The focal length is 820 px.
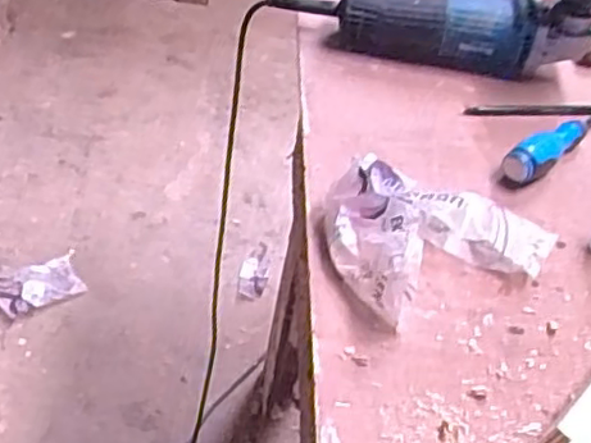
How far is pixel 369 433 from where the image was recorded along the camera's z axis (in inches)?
21.52

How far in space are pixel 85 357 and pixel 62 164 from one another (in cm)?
54.6

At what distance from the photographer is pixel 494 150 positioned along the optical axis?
755 mm

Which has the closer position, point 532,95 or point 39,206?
point 532,95

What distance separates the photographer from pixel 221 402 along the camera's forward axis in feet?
5.029

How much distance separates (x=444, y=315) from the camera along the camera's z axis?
619mm

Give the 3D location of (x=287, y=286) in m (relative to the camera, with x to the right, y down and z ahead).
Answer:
(-0.011, 0.094, 1.192)

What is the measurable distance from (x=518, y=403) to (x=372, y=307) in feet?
0.393

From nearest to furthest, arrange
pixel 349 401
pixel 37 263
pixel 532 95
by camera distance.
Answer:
pixel 349 401
pixel 532 95
pixel 37 263

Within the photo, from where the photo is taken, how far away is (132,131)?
198.0cm

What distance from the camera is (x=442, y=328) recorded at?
2.001 ft

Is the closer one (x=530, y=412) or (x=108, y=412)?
(x=530, y=412)

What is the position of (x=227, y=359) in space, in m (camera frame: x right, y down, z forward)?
(-0.132, 0.267, 1.591)

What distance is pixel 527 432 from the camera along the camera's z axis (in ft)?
1.838

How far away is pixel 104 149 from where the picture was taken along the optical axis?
6.345 feet

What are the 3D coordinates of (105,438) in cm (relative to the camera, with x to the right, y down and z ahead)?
(-33.7, 38.6, 145.5)

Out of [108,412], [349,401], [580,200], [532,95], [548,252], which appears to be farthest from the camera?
[108,412]

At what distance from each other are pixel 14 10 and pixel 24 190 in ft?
2.359

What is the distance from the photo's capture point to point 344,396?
0.561m

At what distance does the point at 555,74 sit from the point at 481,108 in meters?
0.094

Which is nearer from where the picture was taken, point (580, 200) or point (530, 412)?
point (530, 412)

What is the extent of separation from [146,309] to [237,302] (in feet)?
0.610

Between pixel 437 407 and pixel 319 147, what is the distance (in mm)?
256
